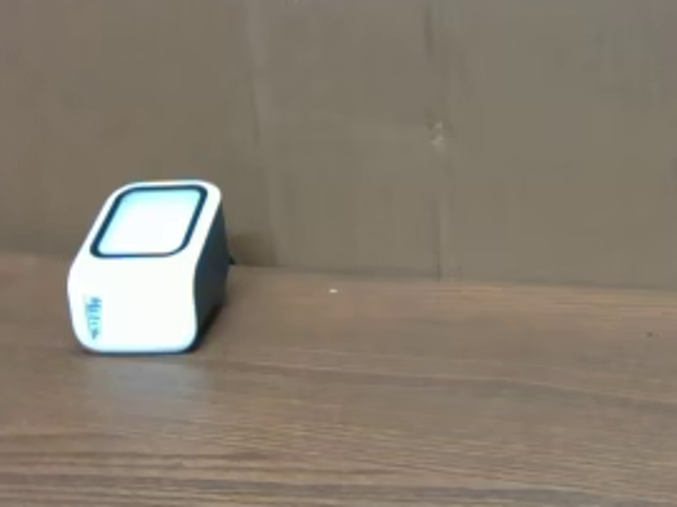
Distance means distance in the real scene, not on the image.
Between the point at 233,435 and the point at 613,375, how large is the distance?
233 millimetres

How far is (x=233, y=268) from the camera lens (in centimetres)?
71.7

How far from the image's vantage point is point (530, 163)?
0.60 metres

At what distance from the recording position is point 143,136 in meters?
0.72

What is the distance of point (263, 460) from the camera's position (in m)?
0.44

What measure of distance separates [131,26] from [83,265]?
0.22 metres

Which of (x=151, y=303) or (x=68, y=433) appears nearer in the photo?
(x=68, y=433)

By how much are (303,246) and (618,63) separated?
294 millimetres

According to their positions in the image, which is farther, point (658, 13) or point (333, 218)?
point (333, 218)

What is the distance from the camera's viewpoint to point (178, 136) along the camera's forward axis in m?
0.71

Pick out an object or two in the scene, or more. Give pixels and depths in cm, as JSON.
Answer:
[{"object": "brown cardboard wall", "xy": [623, 41], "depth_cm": 54.6}, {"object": "scanner", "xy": [151, 265], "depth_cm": 56.4}]

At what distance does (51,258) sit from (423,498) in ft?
1.68

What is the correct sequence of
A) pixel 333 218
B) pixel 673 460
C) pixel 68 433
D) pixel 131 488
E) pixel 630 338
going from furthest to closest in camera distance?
pixel 333 218 → pixel 630 338 → pixel 68 433 → pixel 131 488 → pixel 673 460

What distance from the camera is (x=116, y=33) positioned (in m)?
0.70

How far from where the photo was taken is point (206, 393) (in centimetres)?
51.7

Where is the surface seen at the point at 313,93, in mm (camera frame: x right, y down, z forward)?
(-17, -124, 646)

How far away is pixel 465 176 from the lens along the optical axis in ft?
2.04

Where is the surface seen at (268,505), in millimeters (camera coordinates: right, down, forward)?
(-34, 127, 403)
